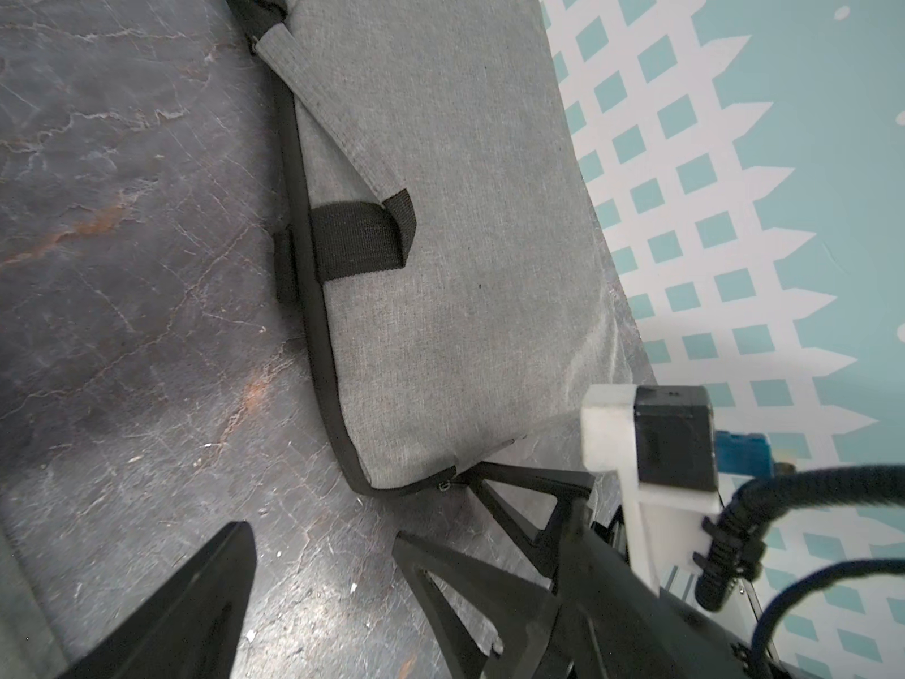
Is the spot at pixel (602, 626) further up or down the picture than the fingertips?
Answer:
Down.
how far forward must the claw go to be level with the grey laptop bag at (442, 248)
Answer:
17.2 centimeters.
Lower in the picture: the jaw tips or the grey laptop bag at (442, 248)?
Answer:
The jaw tips.
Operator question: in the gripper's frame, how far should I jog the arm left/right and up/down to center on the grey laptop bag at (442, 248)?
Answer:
2.6 centimeters to the right / 2.4 centimeters up.
